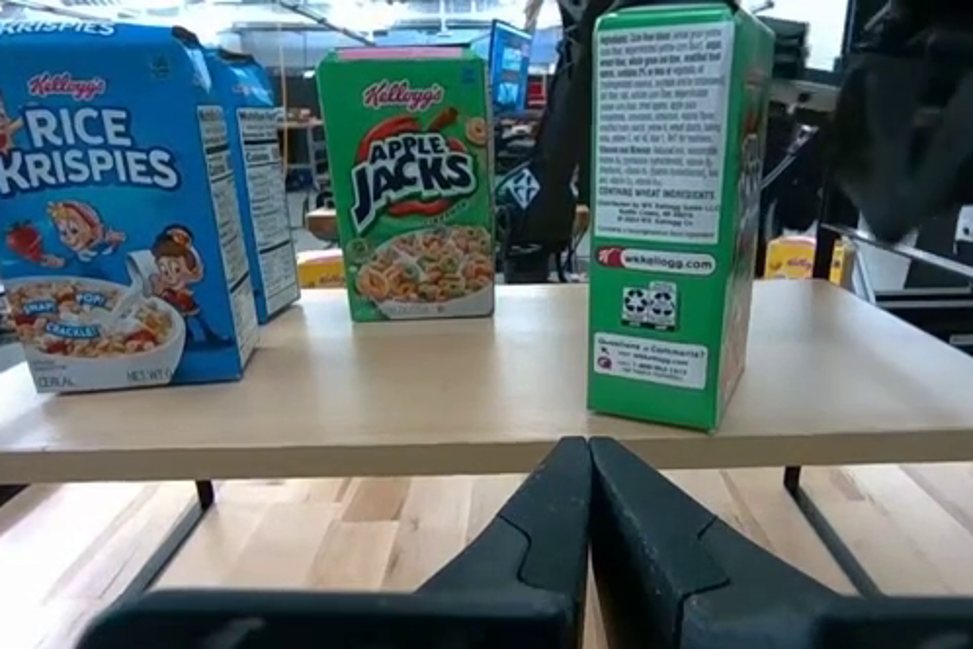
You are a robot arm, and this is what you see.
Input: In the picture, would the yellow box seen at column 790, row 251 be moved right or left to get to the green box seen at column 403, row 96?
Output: left
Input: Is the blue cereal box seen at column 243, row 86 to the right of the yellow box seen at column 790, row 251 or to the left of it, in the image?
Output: left
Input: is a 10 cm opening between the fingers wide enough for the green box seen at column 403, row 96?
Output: yes
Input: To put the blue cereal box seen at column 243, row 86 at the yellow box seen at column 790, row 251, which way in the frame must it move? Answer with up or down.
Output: down
